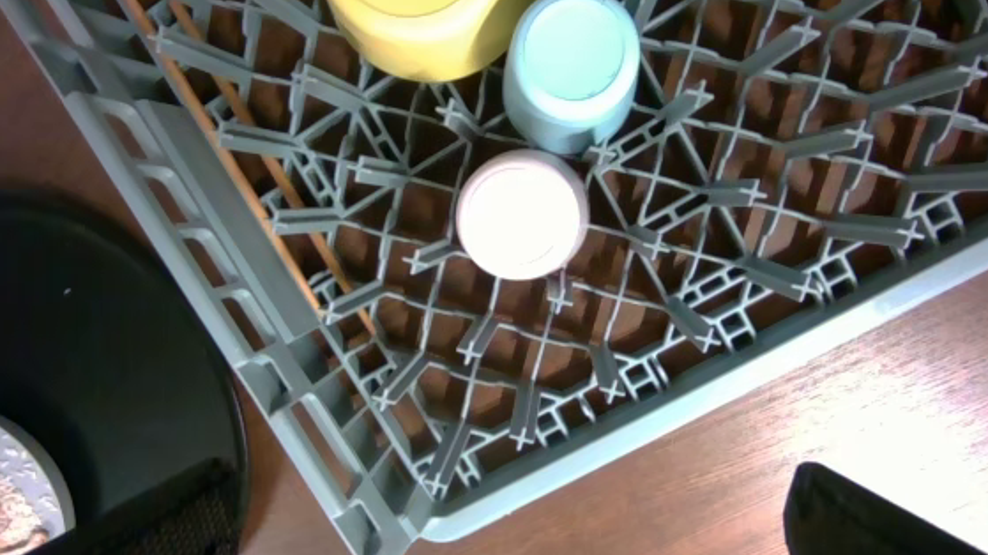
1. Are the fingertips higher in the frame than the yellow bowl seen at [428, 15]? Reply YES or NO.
NO.
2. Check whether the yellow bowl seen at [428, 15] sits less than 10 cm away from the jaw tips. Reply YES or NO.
NO.
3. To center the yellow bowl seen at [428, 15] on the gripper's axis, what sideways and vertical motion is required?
Left 4.0 cm, then up 7.3 cm.
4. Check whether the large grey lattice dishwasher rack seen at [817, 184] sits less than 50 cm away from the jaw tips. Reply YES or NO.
YES.
